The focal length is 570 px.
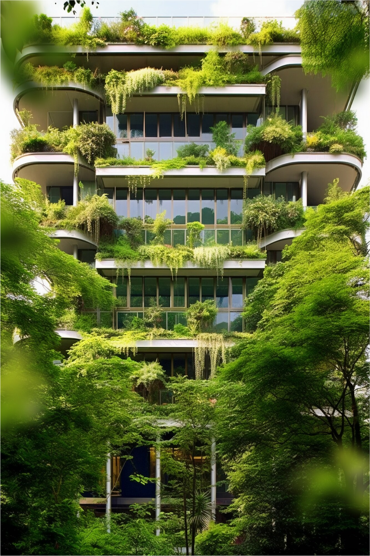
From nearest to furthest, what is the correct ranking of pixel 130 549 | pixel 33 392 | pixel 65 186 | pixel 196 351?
pixel 33 392
pixel 130 549
pixel 196 351
pixel 65 186

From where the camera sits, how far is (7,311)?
1216 cm

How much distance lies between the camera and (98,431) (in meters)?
17.1

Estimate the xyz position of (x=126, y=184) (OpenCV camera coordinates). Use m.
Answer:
(-3.02, -4.84, 29.69)

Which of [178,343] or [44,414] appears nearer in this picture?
[44,414]

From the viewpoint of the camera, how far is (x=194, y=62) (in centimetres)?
3025

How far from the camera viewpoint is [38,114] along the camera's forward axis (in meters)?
30.2

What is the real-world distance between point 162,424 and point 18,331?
8943 mm

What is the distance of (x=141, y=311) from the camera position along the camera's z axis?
28.5 metres

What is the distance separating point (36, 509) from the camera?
12109mm

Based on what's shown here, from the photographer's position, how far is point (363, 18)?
3.32 m

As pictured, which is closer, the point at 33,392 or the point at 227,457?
the point at 33,392

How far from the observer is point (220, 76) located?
2905 centimetres

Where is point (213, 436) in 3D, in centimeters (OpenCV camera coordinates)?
(85, 478, 1720)

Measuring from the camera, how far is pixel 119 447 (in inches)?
831

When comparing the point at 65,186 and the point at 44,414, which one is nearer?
the point at 44,414

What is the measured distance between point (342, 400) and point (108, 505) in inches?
578

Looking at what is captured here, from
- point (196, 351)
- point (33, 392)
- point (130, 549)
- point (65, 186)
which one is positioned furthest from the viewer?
point (65, 186)

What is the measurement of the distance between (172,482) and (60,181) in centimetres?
1856

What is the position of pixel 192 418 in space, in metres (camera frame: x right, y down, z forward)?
(0.24, 4.31, 17.56)

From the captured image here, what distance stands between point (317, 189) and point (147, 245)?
36.4ft

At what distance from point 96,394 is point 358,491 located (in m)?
7.29

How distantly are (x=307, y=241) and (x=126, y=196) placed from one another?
12.8 m
